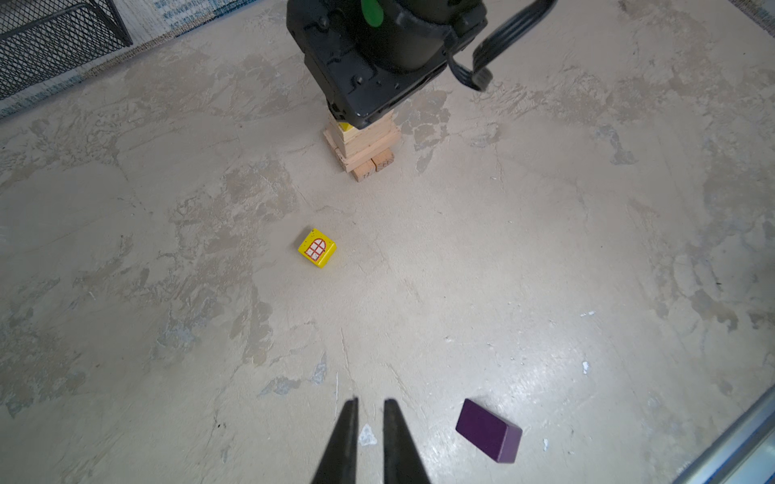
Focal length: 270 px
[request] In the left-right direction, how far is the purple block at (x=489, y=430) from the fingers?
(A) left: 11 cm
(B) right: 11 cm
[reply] B
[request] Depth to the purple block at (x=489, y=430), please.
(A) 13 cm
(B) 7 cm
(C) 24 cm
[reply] C
